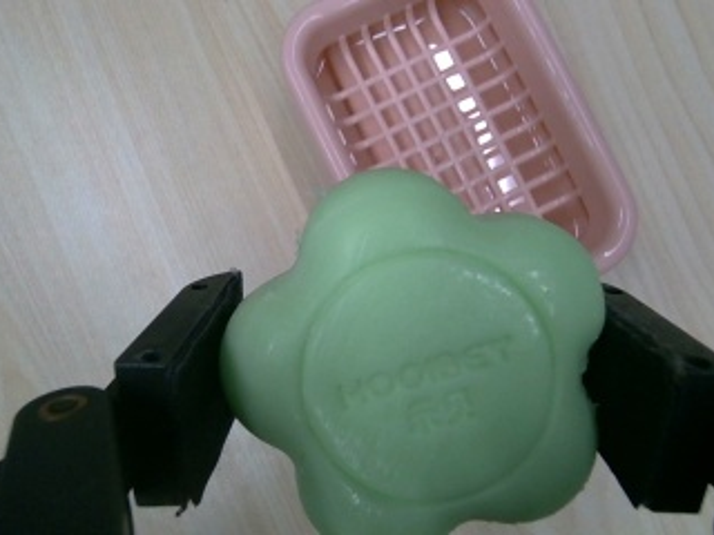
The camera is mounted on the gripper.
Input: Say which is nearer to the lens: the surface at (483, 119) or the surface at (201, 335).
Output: The surface at (201, 335)
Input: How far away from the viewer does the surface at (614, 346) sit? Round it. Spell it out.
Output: Three inches
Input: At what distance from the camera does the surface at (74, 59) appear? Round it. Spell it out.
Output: Seven inches
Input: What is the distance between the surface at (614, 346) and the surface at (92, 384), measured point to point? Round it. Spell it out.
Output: Seven inches
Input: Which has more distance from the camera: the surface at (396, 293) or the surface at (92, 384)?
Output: The surface at (92, 384)
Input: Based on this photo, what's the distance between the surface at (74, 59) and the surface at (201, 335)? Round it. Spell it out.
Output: Seven inches
